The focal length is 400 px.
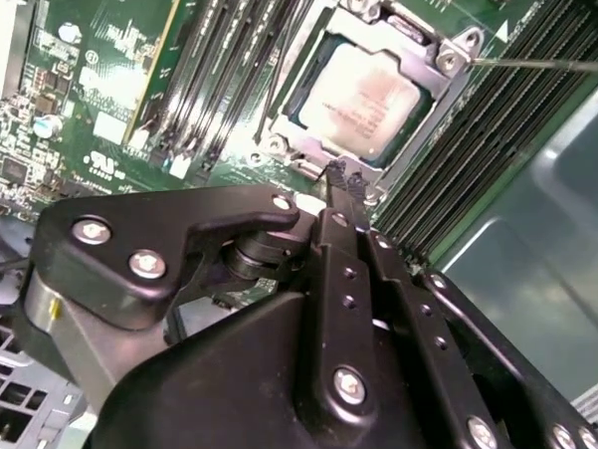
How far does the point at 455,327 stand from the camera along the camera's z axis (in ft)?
0.348

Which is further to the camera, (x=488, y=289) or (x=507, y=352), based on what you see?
(x=488, y=289)

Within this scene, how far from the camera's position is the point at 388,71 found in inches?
6.51

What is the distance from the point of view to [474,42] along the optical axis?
0.546 ft

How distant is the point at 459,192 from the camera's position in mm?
201

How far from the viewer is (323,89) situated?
0.169 meters

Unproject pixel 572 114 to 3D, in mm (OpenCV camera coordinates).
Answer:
(128, -51, 181)

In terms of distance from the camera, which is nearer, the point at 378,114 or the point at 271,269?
the point at 271,269

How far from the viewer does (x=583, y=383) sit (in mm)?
129

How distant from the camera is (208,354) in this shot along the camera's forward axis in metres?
0.065

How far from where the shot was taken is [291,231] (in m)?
0.113

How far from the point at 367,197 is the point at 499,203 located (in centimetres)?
6.9

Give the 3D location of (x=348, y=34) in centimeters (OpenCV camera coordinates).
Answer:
(2.0, -7.7, 15.8)

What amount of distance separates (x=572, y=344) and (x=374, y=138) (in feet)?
0.367

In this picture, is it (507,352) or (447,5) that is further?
(447,5)

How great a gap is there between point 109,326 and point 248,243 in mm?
44

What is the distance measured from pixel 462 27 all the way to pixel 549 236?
0.317ft
